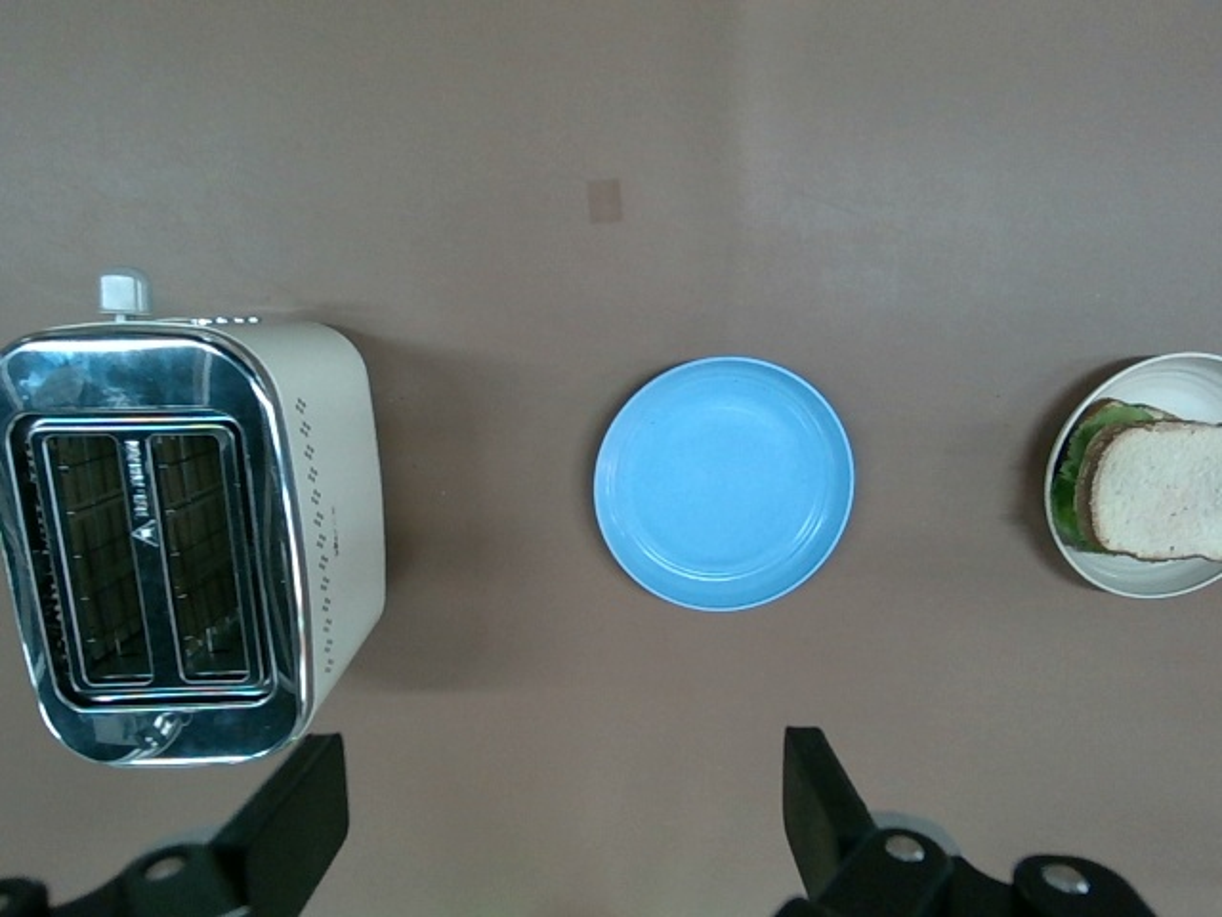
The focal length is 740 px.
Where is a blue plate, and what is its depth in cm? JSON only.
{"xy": [722, 472], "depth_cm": 57.3}
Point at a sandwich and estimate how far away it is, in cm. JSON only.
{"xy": [1138, 469], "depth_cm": 53.5}
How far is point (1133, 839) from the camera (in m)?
0.67
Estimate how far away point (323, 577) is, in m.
0.43
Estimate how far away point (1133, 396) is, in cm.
57.8
